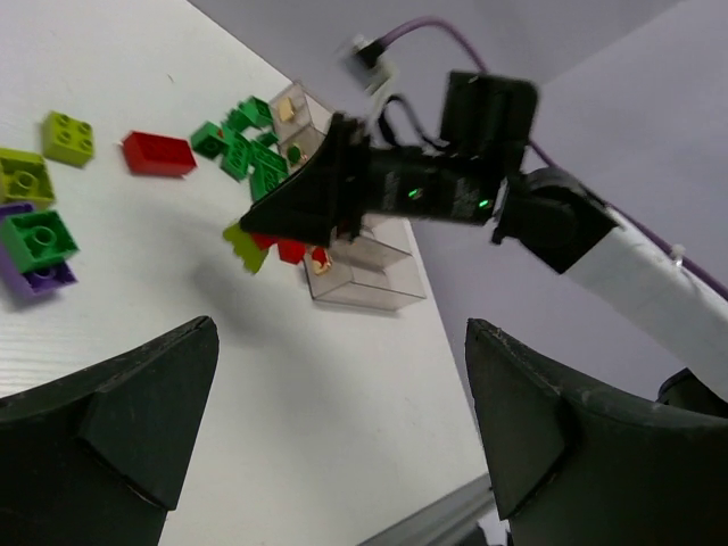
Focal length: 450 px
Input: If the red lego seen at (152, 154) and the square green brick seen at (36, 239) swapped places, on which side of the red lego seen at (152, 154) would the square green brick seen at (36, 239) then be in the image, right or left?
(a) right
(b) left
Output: a
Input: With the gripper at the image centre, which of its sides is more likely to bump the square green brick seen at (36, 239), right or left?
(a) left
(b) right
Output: a
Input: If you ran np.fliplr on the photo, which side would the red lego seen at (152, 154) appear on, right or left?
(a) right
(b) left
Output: a
